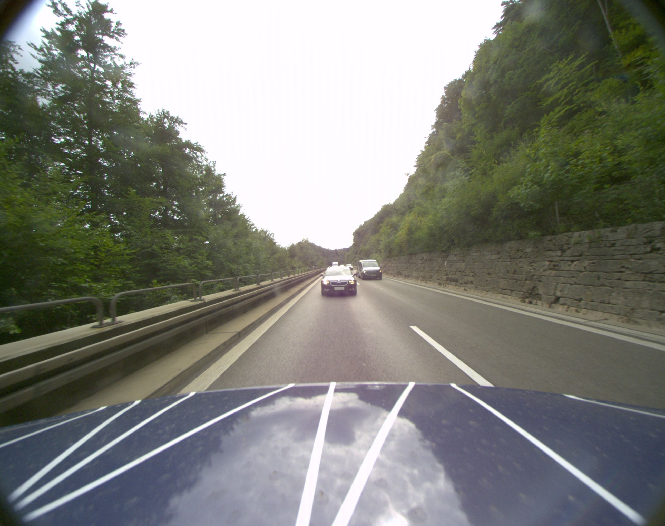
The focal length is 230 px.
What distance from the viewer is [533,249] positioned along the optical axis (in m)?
8.17

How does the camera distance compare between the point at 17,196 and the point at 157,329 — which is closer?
the point at 157,329

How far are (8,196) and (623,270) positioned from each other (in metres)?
14.3

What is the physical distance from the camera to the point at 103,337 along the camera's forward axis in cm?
301

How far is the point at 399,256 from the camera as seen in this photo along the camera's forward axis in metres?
25.8

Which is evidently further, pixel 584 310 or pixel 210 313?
pixel 584 310

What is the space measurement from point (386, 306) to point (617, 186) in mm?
8634

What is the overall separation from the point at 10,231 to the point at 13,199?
37.3 inches

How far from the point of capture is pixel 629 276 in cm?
535

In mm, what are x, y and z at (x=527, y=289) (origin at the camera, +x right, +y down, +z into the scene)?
(6636, 816, 8011)

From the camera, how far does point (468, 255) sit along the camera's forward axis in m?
12.1

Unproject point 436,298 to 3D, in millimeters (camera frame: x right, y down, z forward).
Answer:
(4651, 1468, 10622)

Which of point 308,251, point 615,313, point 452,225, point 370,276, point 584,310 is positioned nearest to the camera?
point 615,313

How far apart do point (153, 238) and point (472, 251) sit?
17.1 meters

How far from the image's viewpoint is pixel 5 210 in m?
5.37

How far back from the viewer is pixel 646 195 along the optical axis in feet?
18.5

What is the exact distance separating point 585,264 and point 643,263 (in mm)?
1192

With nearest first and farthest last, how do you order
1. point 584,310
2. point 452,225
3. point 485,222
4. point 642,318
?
point 642,318
point 584,310
point 485,222
point 452,225

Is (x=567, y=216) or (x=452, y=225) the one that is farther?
(x=452, y=225)

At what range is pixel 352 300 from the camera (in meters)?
10.6

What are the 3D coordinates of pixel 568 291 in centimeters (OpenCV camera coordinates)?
(661, 73, 657)

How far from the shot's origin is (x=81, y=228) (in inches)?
348

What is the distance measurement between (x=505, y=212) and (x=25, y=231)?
1511cm
